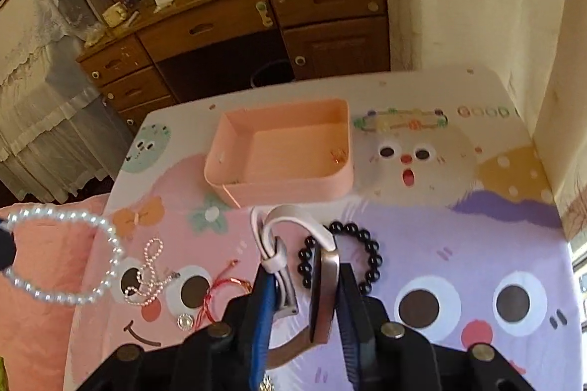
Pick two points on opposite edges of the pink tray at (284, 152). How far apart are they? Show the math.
Physical span ≈ 18.4 cm
Opposite edges: (206, 158), (350, 148)
Span in the image = √((350 − 206)² + (158 − 148)²) = 144 px
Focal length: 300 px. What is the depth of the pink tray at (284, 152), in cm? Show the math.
Distance from the camera = focal length × physical span ÷ span in the image = 300 × 18.4 ÷ 144 = 38.3 cm
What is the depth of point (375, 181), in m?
0.350
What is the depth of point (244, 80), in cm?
146.3
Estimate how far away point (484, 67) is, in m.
0.411
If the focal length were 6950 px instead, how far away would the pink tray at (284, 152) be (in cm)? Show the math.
Distance from the camera = focal length × physical span ÷ span in the image = 6950 × 18.4 ÷ 144 = 888.1 cm
